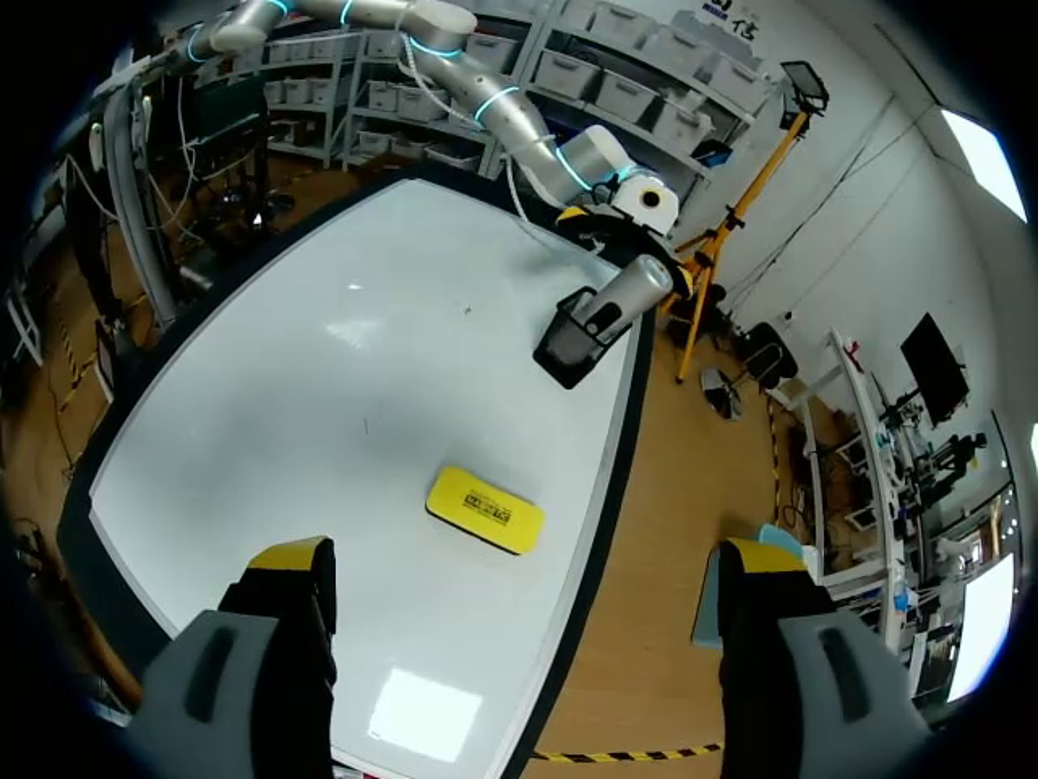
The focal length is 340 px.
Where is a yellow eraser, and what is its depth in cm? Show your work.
Pixel: (480, 510)
Edges: (433, 486), (537, 536)
Apparent span = sqrt((537 - 433)**2 + (536 - 486)**2) = 115 px
Real span ~ 10.9 cm
Depth = focal length * real span / apparent span = 340 * 10.9 / 115 = 32.2 cm
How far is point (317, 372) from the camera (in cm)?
34.4
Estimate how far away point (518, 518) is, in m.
0.312
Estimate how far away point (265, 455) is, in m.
0.276
